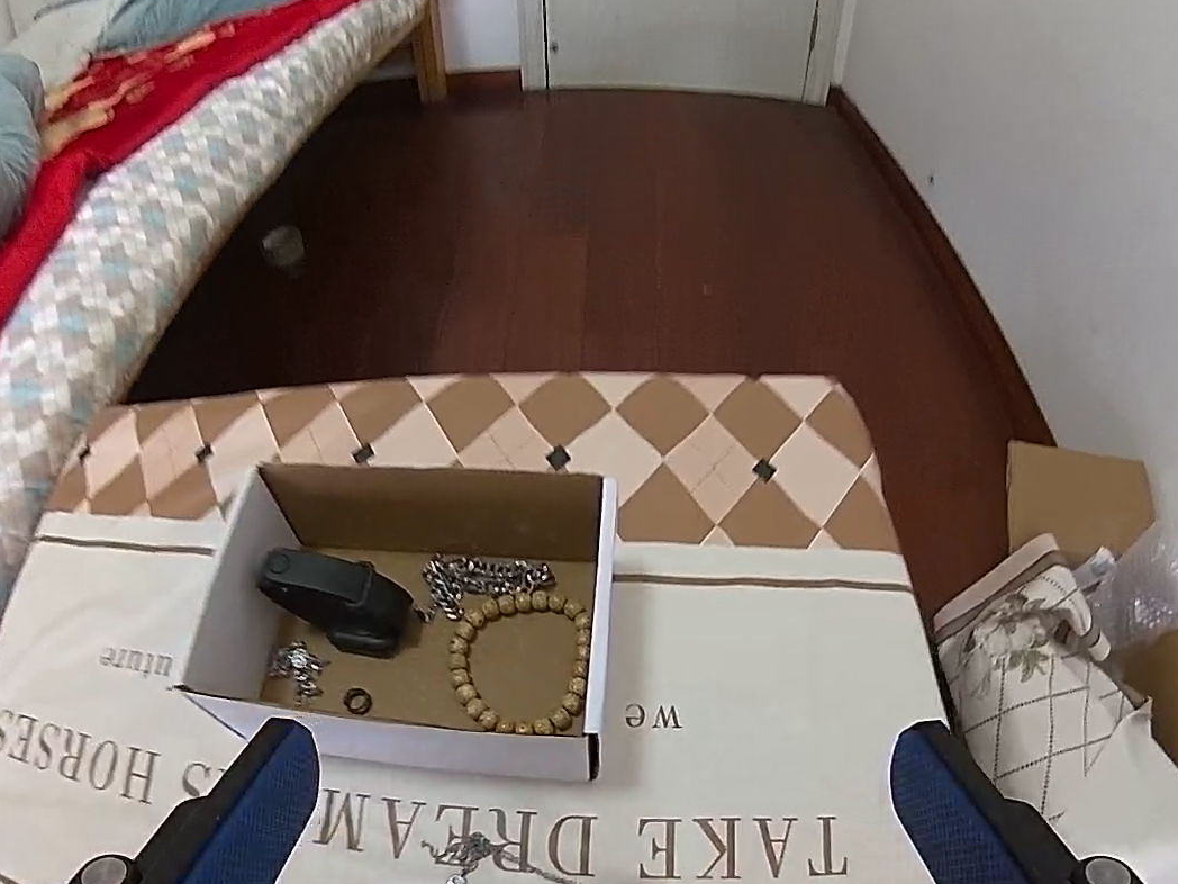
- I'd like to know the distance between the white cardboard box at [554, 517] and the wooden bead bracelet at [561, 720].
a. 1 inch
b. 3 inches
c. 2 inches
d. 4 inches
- d
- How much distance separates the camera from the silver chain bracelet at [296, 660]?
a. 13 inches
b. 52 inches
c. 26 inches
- a
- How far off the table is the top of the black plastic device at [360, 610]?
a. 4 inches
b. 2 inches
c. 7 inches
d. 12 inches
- b
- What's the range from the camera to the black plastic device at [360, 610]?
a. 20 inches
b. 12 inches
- b
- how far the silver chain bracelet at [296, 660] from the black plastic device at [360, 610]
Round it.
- 2 inches
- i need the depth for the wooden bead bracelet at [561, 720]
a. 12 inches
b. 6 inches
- a
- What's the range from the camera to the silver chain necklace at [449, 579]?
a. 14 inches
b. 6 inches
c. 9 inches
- a
